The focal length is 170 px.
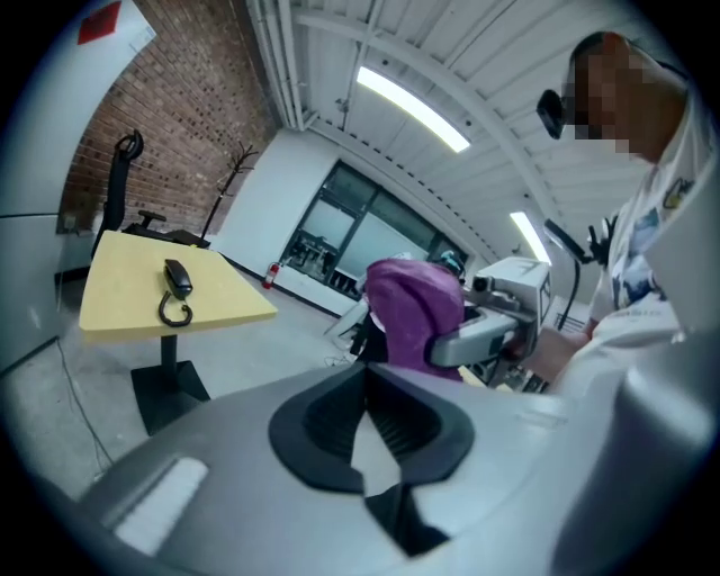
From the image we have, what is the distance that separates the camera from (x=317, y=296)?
2922mm

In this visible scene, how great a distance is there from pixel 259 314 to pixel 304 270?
95.75 inches

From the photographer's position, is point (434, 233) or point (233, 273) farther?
point (434, 233)

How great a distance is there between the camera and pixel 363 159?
2495 millimetres

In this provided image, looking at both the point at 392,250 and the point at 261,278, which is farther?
the point at 392,250

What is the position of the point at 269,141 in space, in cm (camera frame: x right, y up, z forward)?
(-138.2, 209.6, 189.9)

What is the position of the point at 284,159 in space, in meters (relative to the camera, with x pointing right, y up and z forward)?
(-1.277, 2.004, 2.265)

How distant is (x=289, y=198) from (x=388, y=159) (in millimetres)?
1782

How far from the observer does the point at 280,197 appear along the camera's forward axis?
241.1cm

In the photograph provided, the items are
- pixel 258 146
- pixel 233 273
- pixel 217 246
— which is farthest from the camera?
pixel 217 246

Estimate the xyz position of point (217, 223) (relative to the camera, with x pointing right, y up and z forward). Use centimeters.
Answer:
(-208.6, 85.0, 193.9)

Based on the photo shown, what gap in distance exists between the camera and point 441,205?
2847mm

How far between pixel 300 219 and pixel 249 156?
1.219 metres

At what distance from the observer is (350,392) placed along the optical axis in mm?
83

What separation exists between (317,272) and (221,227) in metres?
1.749

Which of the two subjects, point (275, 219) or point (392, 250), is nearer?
point (275, 219)

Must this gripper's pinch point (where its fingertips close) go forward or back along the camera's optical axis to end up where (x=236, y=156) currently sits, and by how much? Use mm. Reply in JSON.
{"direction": "forward", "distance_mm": 1416}

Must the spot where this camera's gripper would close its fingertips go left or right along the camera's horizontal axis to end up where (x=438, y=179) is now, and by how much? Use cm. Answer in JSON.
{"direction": "right", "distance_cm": 123.5}

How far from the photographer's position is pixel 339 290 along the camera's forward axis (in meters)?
3.028

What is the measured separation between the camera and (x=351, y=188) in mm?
2723

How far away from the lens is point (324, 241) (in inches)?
110.39

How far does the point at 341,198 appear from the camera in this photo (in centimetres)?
272.3

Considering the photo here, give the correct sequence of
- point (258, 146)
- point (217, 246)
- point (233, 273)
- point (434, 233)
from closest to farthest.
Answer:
point (233, 273)
point (258, 146)
point (217, 246)
point (434, 233)

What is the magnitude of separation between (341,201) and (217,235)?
2.140 m

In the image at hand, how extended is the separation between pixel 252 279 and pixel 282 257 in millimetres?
612

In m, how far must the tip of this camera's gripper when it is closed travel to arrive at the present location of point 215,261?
0.844

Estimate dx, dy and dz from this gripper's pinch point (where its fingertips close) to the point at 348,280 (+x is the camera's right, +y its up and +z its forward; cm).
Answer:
(-26.7, 8.2, 291.3)
